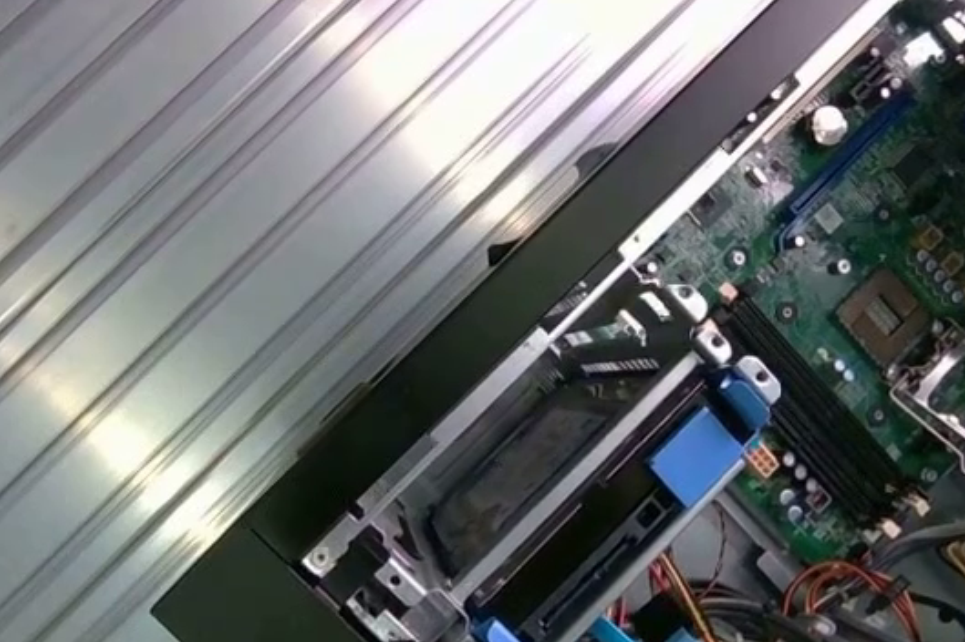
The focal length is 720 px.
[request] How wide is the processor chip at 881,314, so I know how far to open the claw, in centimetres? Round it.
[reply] 4 centimeters
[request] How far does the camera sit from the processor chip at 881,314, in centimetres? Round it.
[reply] 38 centimeters
